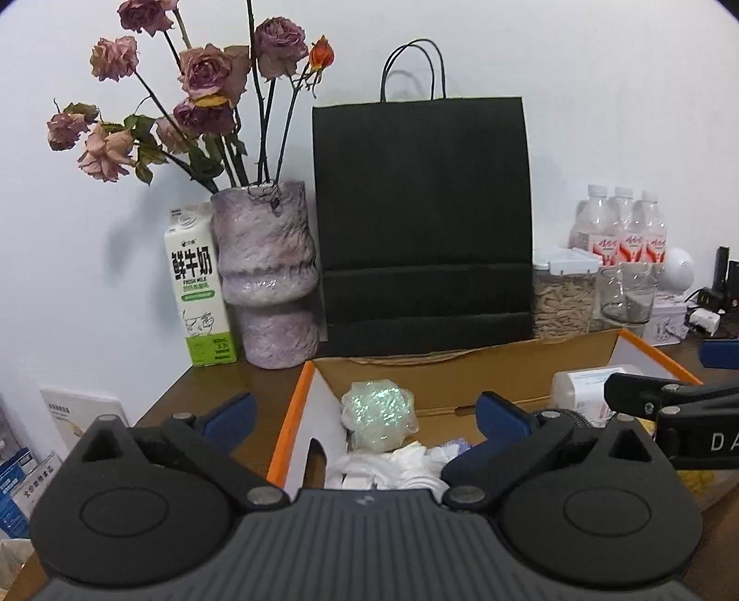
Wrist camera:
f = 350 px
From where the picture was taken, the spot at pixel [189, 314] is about 0.452 m away.
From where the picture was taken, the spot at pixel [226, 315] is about 0.466 m away.
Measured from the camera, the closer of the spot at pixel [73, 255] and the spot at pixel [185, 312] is the spot at pixel [185, 312].
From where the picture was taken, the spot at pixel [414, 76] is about 0.423 m away.
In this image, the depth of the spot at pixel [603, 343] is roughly 0.305 m.
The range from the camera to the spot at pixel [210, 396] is 0.397 m.
